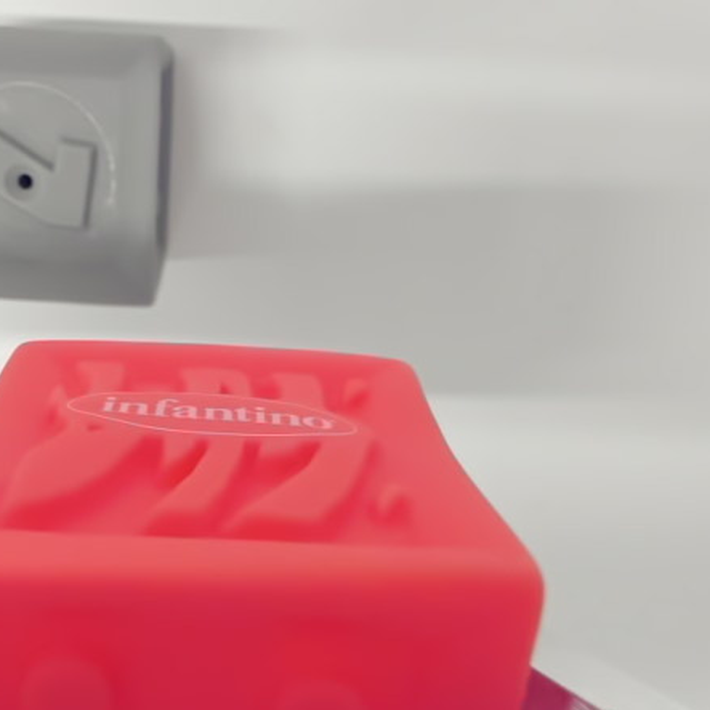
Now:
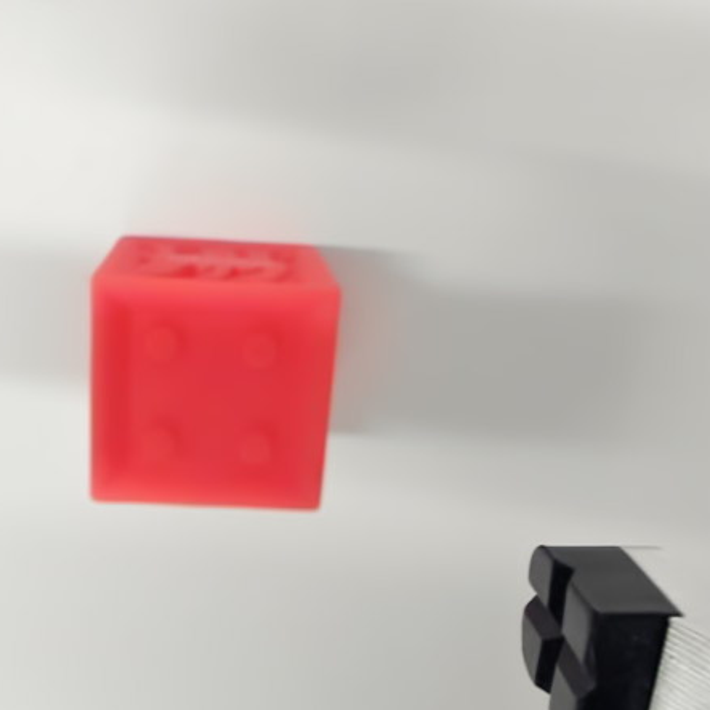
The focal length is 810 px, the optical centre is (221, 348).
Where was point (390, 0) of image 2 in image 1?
[581, 222]
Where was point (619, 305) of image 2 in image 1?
out of view
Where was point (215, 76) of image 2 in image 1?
[420, 302]
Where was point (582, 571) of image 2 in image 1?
on the gripper
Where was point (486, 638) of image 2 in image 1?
out of view
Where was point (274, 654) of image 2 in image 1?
out of view
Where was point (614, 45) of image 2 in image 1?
out of view
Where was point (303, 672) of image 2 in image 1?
out of view
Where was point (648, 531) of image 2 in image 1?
out of view
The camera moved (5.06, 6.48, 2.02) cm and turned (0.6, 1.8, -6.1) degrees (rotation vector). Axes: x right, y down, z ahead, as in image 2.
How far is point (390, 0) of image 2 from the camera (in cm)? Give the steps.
Same point in image 1: (581, 222)
Lens distortion: small
Without the rotation = (581, 222) rotated by (-0.6, -1.8, 6.1) degrees = (561, 269)
Parallax in y = 269 - 0 = 269 px
Pixels from centre = 269 - 348 = -79 px
Depth = (focal length · move down - pixels from centre · move ahead) / parallax = (810 · 6.48 - (-79) · 2.02) / 269 = (5248.8 - (-159.58)) / 269 = 5408.38 / 269 = 20.1 cm
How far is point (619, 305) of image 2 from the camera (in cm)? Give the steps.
Same point in image 1: out of view, so can't triangulate
Estimated depth ≈ 22.5 cm
